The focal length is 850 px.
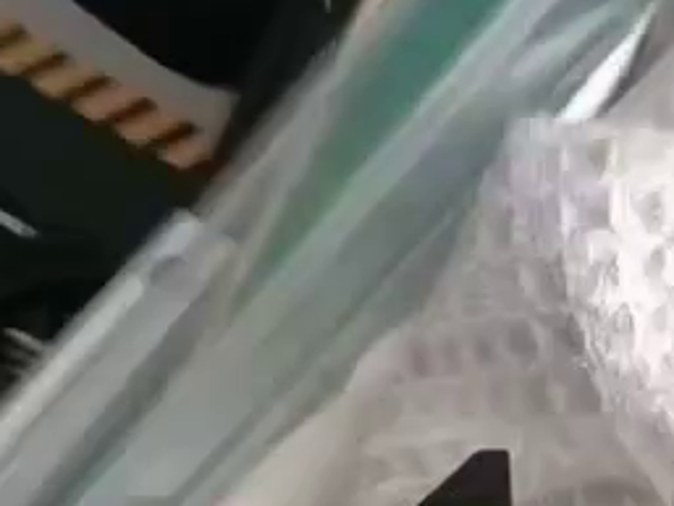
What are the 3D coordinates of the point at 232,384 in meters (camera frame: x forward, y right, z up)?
(0.263, -0.030, -0.039)

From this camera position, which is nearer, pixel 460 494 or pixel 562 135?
pixel 460 494

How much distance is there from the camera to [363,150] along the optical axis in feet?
0.797

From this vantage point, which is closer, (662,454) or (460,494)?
(460,494)

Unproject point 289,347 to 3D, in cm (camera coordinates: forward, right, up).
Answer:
(25.6, -1.3, -2.8)

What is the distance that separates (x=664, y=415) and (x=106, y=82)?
198 mm

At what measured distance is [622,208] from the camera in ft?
0.424

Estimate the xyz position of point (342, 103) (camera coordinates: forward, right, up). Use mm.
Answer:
(243, 3, 40)

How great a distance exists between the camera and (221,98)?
0.256m

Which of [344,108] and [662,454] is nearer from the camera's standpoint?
[662,454]

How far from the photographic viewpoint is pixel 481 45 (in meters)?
0.229

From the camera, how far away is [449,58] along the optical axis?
0.762 feet

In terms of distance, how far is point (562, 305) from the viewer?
5.10 inches

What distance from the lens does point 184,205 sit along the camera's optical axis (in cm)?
26.2

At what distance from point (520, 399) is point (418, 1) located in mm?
135

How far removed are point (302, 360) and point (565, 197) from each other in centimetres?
13.7

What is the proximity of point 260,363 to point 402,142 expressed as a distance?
0.254 feet

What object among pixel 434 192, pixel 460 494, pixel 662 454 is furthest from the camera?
pixel 434 192

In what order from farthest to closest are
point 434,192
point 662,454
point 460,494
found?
point 434,192
point 662,454
point 460,494

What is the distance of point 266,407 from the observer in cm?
26.0

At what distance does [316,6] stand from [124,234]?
0.087 metres

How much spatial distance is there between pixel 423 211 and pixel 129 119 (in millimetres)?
90

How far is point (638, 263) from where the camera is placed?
127mm
